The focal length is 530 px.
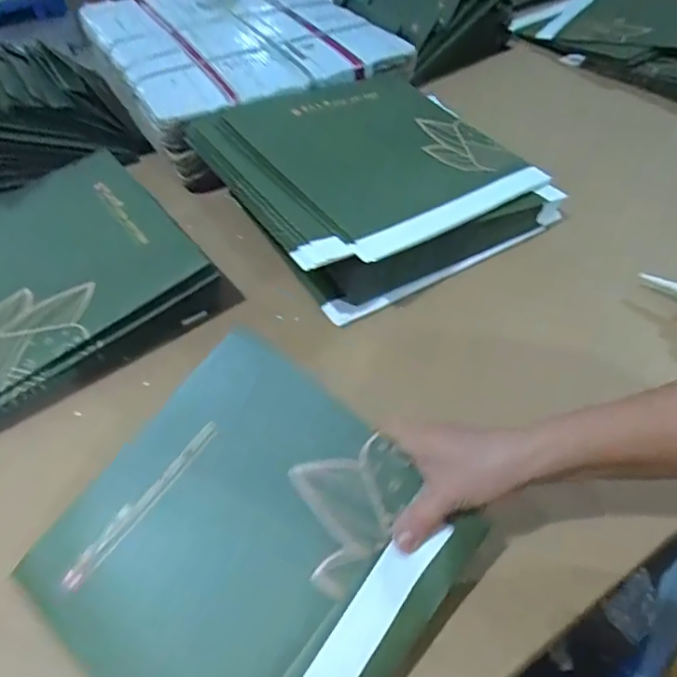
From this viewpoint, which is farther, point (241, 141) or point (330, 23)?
point (330, 23)

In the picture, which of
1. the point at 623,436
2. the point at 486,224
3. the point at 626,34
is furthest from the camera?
the point at 626,34

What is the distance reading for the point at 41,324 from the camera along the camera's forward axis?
1.877 feet

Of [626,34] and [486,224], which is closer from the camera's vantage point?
[486,224]

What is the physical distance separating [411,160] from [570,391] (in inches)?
14.68

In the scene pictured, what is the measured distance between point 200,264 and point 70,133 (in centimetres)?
38.9

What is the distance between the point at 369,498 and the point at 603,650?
0.966 ft

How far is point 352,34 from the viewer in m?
0.92

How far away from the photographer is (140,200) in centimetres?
67.2

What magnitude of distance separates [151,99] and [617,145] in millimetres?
951

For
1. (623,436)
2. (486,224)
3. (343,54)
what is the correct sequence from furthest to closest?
(343,54), (486,224), (623,436)

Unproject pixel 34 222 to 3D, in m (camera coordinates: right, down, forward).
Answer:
(-0.407, -0.155, 0.706)

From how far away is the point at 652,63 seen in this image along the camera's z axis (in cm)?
95.8

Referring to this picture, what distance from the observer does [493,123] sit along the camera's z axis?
122.6cm

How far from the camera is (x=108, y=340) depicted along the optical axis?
56.9 cm

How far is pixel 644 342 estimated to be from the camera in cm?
59.2

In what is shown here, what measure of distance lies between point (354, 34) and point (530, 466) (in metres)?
0.83

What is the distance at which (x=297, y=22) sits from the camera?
89.3cm

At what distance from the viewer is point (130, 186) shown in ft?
2.25

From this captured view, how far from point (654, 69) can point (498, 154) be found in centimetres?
45.3

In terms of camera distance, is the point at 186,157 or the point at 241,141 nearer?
the point at 241,141

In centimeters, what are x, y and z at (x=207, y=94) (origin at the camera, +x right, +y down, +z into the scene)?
(-18.5, -34.4, 74.6)

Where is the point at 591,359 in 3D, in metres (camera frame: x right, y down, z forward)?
(0.293, 0.024, 0.611)
